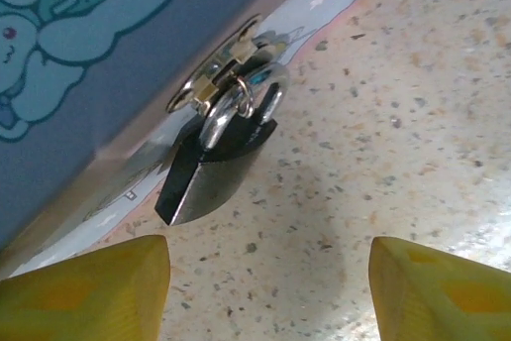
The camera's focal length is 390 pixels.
| pixel of the dark padlock | (x=211, y=170) |
| sideways and up-down gripper shift to the pale blue cartoon tin at (x=65, y=27) | left by 3.1cm, up by 5.8cm |
